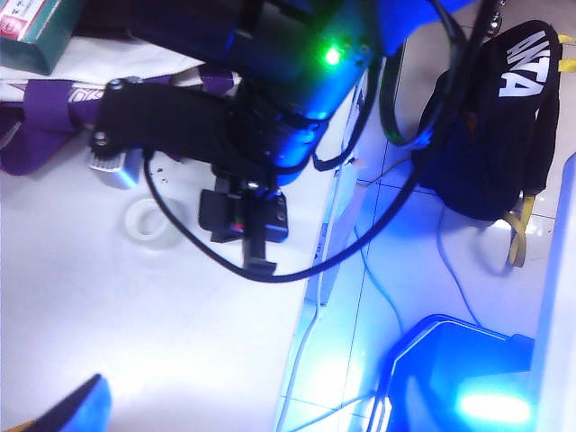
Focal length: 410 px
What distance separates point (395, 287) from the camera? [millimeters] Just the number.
1078

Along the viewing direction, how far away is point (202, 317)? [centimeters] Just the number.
33.0

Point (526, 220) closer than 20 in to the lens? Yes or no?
no

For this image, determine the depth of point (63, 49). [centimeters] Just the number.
34.3

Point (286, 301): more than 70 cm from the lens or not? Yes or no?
no

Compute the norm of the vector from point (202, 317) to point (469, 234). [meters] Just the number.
0.960

